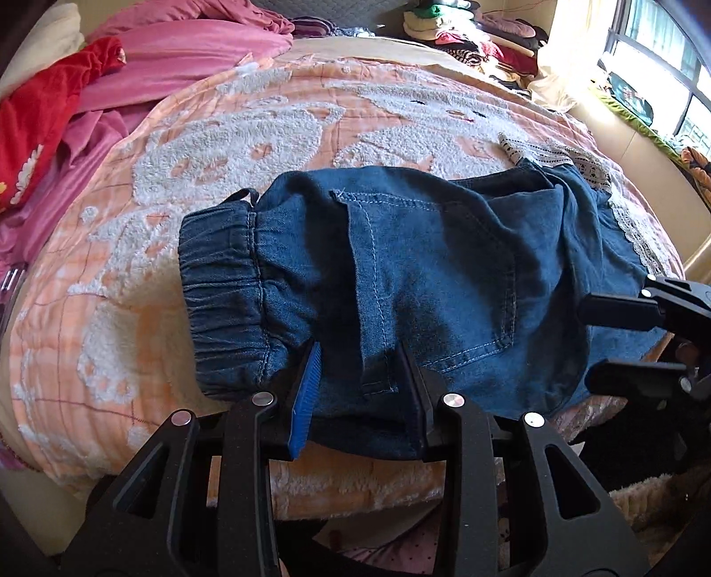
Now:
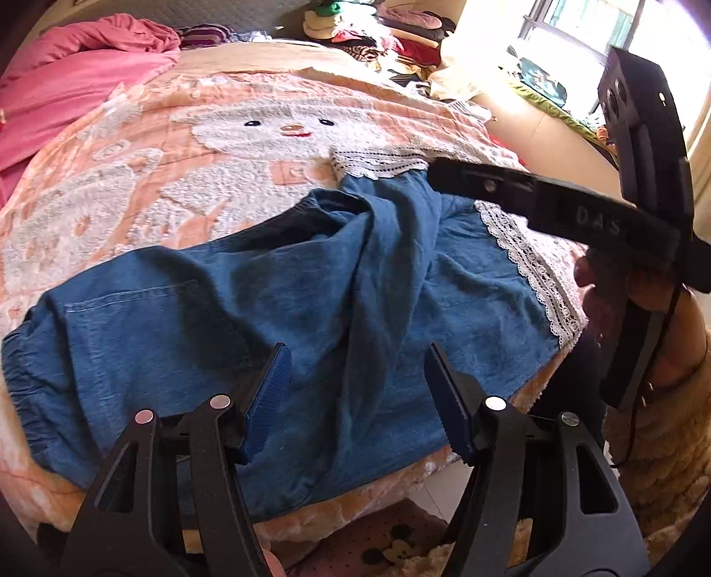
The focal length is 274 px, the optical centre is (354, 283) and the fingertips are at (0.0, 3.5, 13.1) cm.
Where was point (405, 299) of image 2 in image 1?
[597, 253]
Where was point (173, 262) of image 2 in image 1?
[430, 183]
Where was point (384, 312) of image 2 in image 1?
[589, 258]
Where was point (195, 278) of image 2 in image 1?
[458, 200]
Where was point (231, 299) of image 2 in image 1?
[499, 221]
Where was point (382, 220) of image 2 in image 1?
[570, 193]
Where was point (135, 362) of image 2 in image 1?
[405, 266]
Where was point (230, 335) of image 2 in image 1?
[497, 251]
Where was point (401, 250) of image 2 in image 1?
[584, 220]
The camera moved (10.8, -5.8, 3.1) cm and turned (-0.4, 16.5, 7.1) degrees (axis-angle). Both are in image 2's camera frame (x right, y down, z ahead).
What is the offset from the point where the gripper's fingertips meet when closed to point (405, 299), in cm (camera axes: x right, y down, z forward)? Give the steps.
Same point in image 1: (597, 253)
Lens distortion: too large to triangulate
Depth ≈ 18.8 cm
Right of the camera = (x - centre x) · depth / focal length = (405 - 354) · 18.8 / 274 = 3.5 cm
Down from the camera = (y - centre y) · depth / focal length = (299 - 283) · 18.8 / 274 = 1.1 cm
Offset = (right, down, depth) - fingertips = (3.5, 1.1, 18.8) - (0.0, 3.5, 13.1) = (3.5, -2.4, 5.7) cm
If I closed now, would that point be between the fingertips? no
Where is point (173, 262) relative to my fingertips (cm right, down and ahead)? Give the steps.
Same point in image 1: (430, 183)
Lens distortion: too large to triangulate
Depth ≈ 15.0 cm
Right of the camera ≈ -11.8 cm
Down from the camera ≈ -1.3 cm
Offset = (right, down, depth) - fingertips = (-11.8, -1.3, 15.0) - (0.0, 3.5, 13.1) = (-11.8, -4.8, 1.9) cm
If I closed now, would that point be between the fingertips? no
